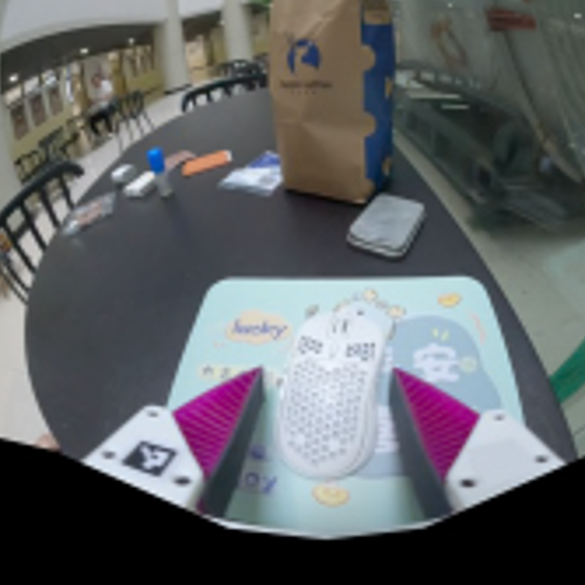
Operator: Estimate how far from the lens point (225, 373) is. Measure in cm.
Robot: 22.7 centimeters
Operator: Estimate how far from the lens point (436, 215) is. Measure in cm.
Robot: 32.8 centimeters
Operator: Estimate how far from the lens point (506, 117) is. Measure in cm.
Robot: 93.8 centimeters
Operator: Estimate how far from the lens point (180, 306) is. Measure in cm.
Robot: 28.4 centimeters
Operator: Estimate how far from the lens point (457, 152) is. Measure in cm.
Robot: 144.0 centimeters
